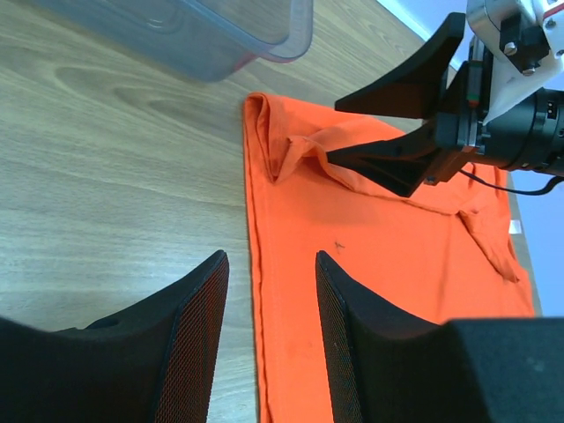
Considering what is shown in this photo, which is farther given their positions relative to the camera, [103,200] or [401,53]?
[401,53]

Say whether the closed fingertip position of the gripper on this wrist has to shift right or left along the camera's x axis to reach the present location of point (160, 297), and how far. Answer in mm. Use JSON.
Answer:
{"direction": "left", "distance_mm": 28}

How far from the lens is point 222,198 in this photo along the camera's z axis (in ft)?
0.872

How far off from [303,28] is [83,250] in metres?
0.198

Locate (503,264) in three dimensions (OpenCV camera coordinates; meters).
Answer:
(0.369, 0.081, 0.575)

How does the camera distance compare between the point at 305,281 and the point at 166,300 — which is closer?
the point at 166,300

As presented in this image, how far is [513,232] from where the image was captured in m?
0.644

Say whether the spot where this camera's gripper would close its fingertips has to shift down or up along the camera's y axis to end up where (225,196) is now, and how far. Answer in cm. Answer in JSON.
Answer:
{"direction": "up", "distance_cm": 3.2}

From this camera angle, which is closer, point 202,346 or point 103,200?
point 202,346

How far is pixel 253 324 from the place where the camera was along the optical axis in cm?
25.7

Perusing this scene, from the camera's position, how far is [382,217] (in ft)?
1.295

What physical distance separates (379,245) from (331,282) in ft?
0.946

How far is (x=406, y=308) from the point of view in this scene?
38.3 centimetres

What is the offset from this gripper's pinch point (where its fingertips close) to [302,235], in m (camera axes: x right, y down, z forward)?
(0.022, 0.001, 0.159)

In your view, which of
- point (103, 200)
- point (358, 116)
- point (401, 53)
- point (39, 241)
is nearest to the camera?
point (39, 241)

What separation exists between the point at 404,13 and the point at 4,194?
64.4cm

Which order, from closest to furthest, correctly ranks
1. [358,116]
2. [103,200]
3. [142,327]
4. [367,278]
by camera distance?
[142,327] → [103,200] → [367,278] → [358,116]

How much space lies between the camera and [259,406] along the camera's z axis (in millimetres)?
245

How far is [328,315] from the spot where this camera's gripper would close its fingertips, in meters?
0.049

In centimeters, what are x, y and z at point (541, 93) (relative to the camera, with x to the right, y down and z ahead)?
(16.6, -7.9, 22.1)

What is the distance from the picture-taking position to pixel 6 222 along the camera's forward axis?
17.8cm

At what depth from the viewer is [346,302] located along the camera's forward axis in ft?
0.290

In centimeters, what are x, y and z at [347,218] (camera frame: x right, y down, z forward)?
(6.5, 0.3, 35.5)

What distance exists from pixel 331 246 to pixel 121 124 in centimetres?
20.4

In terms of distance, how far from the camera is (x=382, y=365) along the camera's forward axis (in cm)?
5.1

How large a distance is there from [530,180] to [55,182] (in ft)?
2.975

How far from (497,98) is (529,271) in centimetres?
66.2
